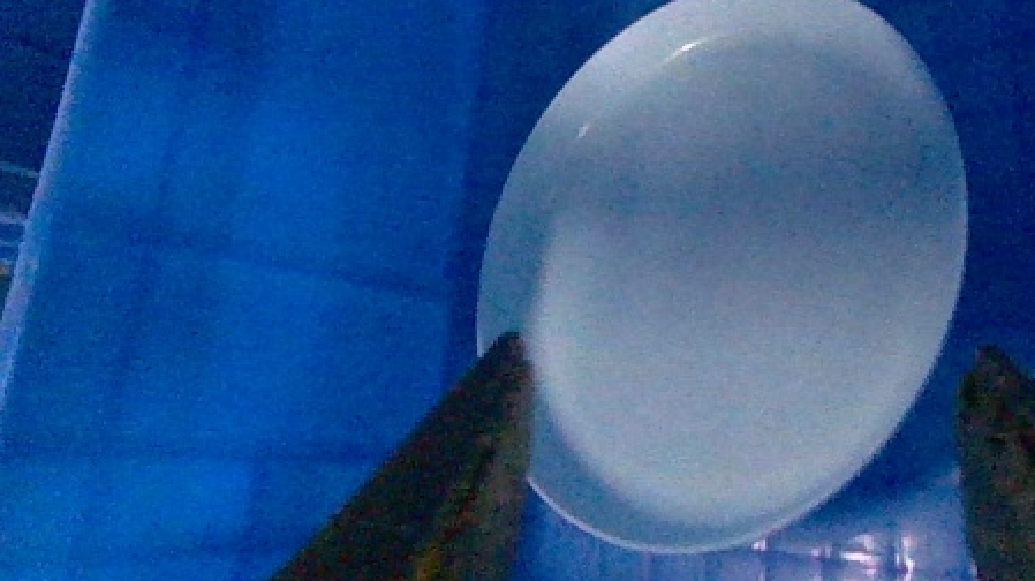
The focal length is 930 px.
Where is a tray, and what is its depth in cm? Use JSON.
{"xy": [722, 261], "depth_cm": 32.1}
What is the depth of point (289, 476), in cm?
30.7
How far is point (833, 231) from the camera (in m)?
0.298
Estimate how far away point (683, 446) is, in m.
0.303
